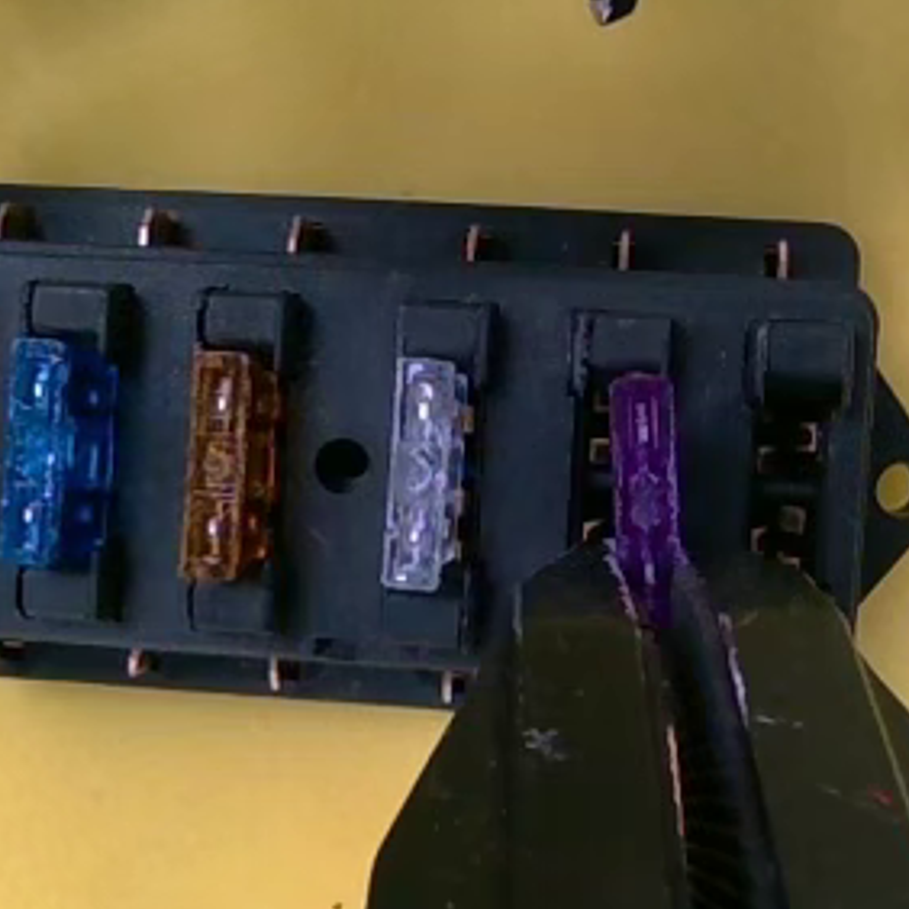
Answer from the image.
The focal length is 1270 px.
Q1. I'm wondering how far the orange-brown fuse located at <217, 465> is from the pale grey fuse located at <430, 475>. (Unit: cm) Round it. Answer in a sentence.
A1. The distance from the pale grey fuse located at <430, 475> to the orange-brown fuse located at <217, 465> is 2 centimetres.

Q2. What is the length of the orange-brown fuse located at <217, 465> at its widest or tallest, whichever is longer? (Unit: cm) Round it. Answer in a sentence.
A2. Tip to tip, the orange-brown fuse located at <217, 465> measures about 2 centimetres.

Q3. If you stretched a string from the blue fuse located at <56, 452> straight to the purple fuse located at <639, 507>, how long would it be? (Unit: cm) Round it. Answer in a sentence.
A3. The distance of the blue fuse located at <56, 452> from the purple fuse located at <639, 507> is about 5 centimetres.

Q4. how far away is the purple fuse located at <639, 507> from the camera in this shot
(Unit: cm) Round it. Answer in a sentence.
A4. Measured from the camera, the purple fuse located at <639, 507> is 11 centimetres away.

